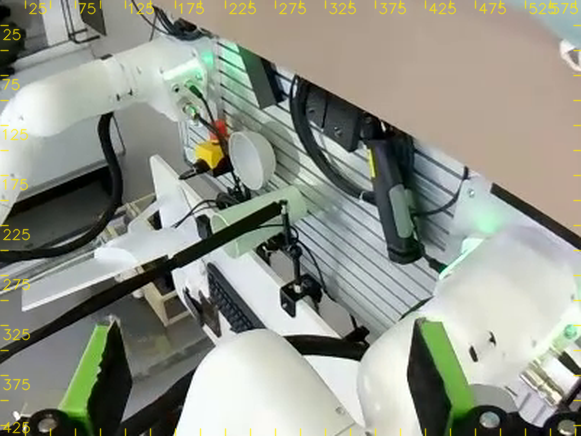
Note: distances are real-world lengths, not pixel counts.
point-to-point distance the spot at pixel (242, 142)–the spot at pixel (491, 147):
0.613 metres.
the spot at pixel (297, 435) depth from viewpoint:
0.399 metres.
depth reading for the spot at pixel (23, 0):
3.502 metres.
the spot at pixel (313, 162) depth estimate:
0.838 metres.
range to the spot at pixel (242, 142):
0.945 metres.
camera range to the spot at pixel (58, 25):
3.814 metres.
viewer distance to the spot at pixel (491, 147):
0.388 metres.
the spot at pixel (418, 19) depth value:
0.392 metres.
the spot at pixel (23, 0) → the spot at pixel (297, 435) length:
4.177 metres.
